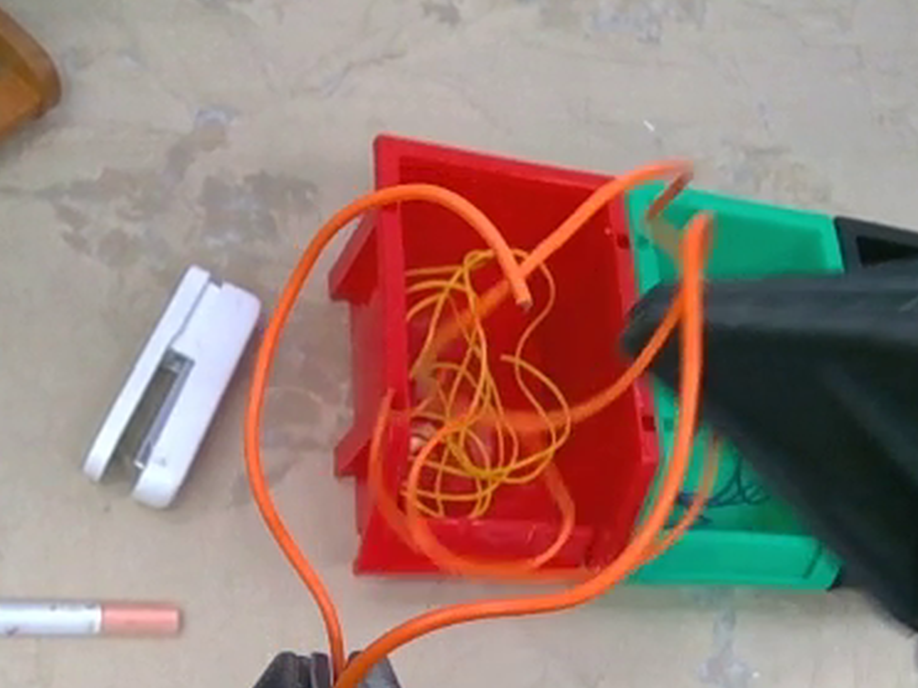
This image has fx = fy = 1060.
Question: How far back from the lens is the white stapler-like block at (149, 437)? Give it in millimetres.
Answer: Approximately 433 mm.

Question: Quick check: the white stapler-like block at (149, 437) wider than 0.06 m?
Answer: No.

